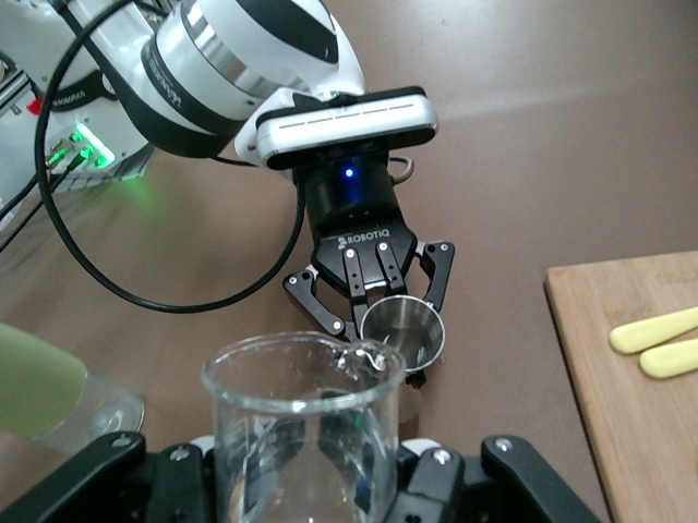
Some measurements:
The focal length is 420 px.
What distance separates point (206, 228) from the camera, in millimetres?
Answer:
about 595 mm
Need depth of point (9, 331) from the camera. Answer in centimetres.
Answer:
about 32.5 cm
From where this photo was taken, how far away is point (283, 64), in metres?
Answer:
about 0.267 m
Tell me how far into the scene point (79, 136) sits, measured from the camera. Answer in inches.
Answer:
about 28.5 in
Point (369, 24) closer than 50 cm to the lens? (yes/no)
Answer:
no
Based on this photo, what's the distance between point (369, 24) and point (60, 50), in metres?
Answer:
about 0.563 m
